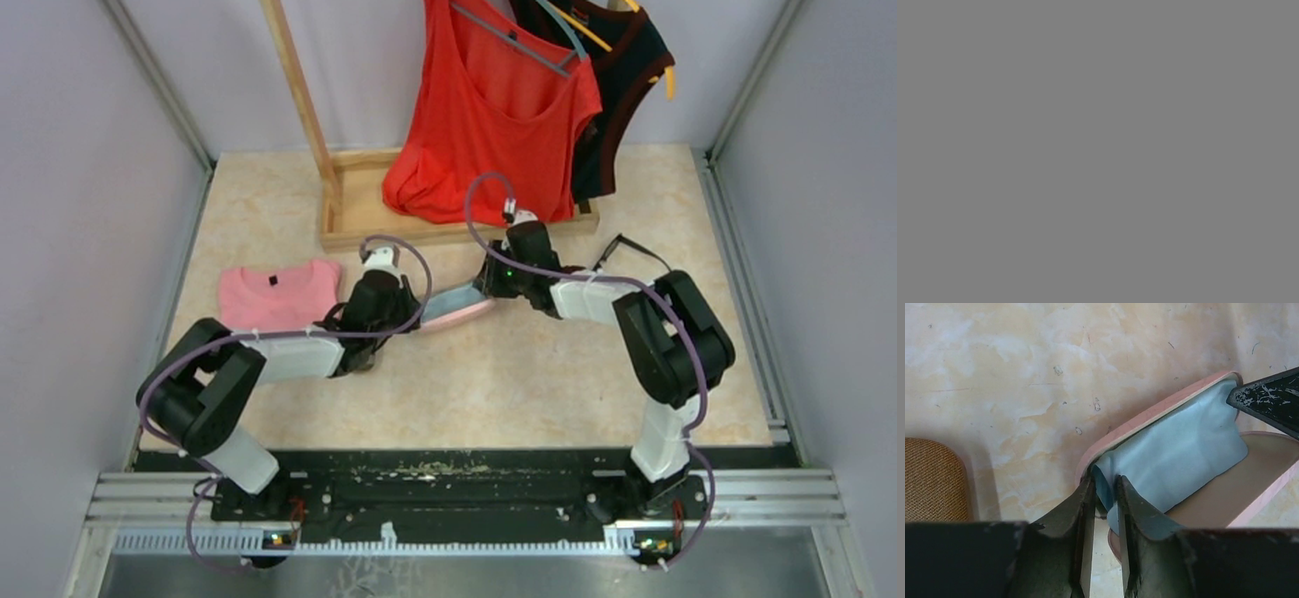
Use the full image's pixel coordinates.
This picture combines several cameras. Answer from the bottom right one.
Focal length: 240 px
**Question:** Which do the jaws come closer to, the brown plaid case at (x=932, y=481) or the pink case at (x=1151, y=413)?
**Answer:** The pink case

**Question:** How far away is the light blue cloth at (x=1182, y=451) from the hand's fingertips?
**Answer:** 7.4 centimetres

